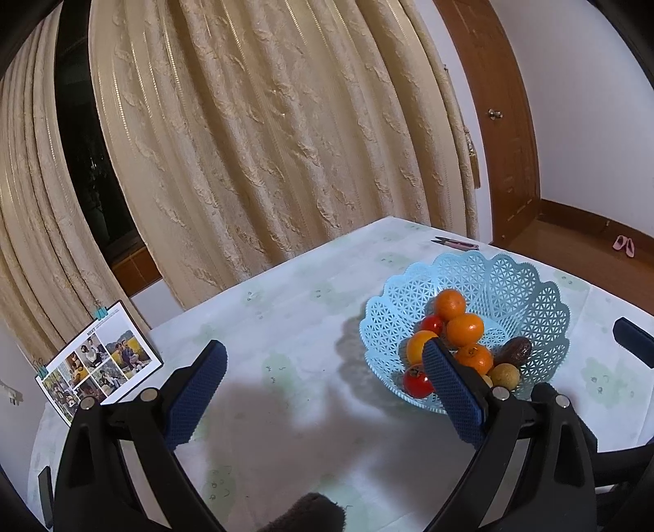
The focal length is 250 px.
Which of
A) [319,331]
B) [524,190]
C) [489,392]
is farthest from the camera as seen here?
[524,190]

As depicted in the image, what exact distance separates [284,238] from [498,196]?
55.38 inches

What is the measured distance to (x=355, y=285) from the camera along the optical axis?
404 mm

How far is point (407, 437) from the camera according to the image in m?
0.174

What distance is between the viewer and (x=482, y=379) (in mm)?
73

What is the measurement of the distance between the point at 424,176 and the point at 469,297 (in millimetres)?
727

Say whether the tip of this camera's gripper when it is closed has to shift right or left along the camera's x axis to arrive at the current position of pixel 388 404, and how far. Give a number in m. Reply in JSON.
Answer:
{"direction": "right", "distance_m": 0.061}

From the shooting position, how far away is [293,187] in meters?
0.721

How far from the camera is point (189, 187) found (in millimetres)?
542

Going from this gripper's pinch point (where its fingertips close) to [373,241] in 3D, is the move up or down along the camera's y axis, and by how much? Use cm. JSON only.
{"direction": "up", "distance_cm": 9.5}

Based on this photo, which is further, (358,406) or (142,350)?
(142,350)

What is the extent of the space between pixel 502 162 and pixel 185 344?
5.963 feet

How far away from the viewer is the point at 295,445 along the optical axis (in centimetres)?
19.8

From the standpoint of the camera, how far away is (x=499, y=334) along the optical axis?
221mm

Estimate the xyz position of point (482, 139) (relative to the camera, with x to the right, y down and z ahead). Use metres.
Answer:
(0.891, -0.737, 1.068)

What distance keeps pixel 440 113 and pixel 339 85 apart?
0.394m

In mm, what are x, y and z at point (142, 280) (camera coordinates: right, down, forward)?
(-581, 32, 648)

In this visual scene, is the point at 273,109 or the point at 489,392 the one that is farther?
the point at 273,109

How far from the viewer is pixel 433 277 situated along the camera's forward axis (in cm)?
29.6

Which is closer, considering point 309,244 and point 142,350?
point 142,350

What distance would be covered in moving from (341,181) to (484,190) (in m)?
0.959

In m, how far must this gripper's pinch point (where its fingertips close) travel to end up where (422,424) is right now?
0.142

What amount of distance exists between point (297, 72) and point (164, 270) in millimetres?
711

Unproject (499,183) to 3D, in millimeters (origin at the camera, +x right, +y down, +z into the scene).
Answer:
(1111, -553, 1244)

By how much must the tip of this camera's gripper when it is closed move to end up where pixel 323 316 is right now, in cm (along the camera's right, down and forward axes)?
(0.0, 3.3, 23.2)

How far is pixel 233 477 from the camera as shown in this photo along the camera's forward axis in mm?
173

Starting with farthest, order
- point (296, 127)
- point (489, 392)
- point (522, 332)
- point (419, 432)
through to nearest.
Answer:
point (296, 127) → point (522, 332) → point (419, 432) → point (489, 392)
